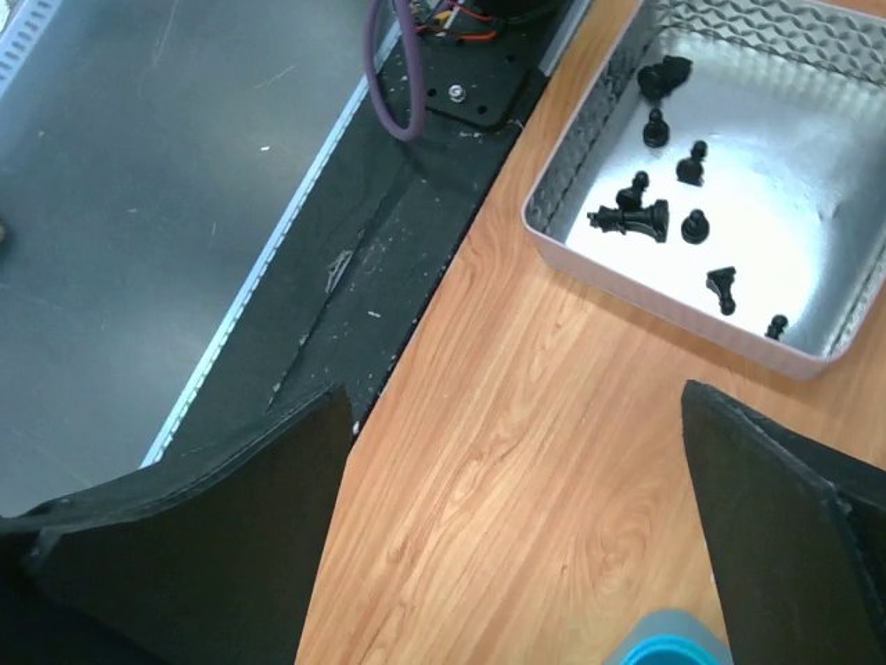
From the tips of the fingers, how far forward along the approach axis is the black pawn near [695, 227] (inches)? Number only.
6.8
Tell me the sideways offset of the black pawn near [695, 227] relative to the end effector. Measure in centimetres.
right: 10.5
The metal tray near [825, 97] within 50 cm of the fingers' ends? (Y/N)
Y
